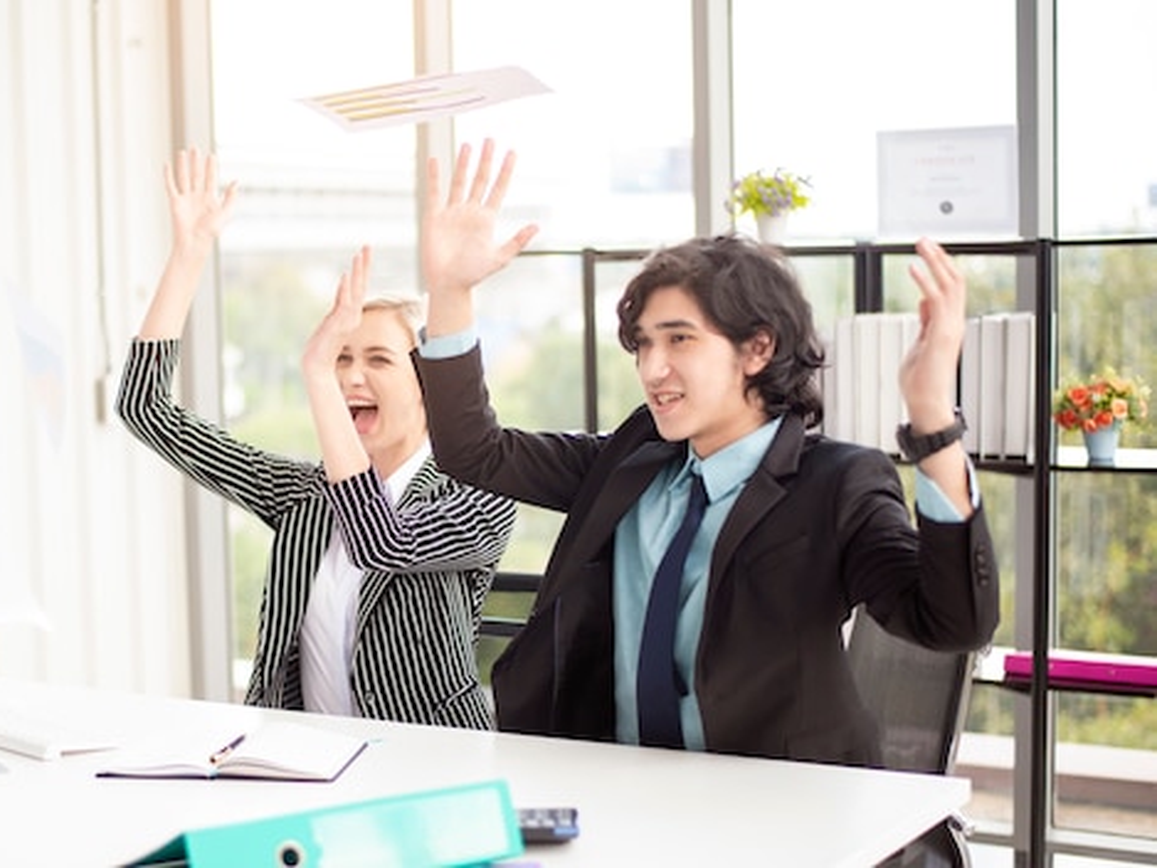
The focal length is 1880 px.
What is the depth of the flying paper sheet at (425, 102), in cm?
255.5
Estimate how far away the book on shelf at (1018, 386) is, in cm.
345.7
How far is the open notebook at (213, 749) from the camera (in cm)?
243.6
